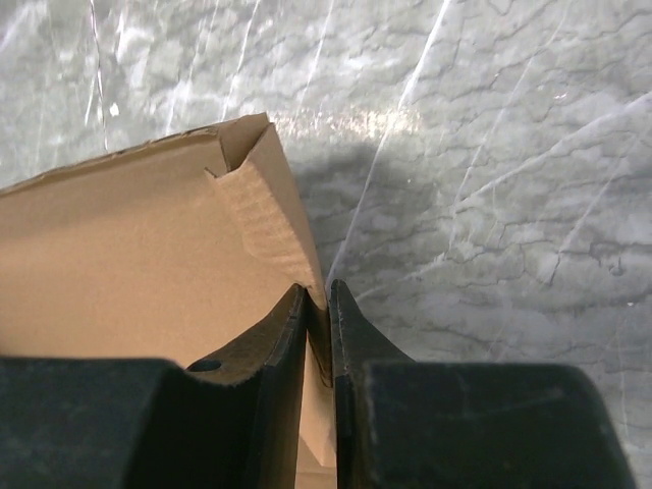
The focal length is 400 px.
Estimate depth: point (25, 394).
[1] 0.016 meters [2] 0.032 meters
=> 2
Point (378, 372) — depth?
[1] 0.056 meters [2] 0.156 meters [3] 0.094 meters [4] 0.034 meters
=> 4
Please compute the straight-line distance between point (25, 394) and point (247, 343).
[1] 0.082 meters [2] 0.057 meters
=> 2
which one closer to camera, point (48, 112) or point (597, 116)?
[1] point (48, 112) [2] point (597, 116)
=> 2
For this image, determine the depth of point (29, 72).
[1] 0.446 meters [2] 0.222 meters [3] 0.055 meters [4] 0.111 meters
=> 2
